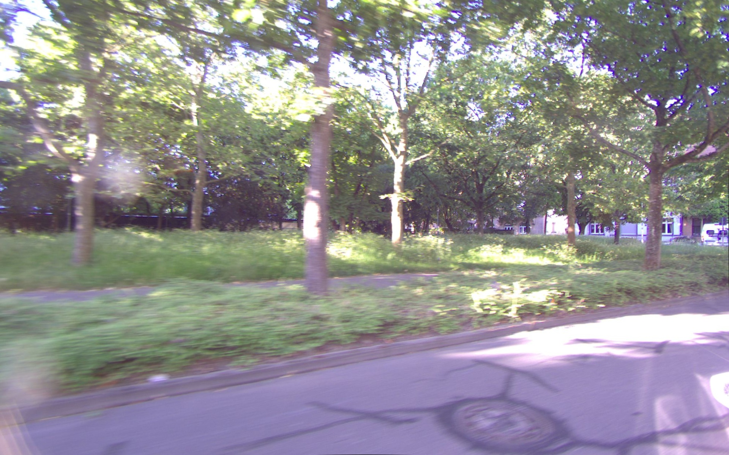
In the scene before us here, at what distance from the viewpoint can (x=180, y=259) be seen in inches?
381

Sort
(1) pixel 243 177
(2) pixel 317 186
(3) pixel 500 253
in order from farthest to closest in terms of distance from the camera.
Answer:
(1) pixel 243 177 → (3) pixel 500 253 → (2) pixel 317 186

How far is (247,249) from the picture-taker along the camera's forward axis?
452 inches

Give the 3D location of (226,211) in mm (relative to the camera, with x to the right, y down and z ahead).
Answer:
(-9468, -1242, 25219)

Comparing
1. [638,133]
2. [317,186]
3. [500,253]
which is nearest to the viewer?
[317,186]

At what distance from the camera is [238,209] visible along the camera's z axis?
88.1 ft

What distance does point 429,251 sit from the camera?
14476mm

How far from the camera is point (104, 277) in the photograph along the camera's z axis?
7.99m

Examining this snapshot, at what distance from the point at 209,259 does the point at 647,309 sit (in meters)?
10.4

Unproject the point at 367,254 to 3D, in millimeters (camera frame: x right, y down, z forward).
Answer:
(8, 751, 11823)

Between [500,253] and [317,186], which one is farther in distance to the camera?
[500,253]

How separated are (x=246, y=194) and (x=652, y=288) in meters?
22.0

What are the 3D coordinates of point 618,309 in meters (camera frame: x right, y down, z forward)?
(5.27, 1.60, 7.84)

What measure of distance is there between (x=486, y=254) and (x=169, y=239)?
12084 mm

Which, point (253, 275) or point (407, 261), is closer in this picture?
point (253, 275)

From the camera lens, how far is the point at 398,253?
45.6 ft

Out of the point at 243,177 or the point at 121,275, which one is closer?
the point at 121,275

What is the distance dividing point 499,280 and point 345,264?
16.0 feet

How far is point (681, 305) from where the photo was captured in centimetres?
859

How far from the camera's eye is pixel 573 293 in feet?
24.7

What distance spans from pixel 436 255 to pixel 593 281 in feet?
21.4

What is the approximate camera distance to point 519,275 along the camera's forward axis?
8.06 meters

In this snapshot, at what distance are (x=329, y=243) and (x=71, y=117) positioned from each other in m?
13.8
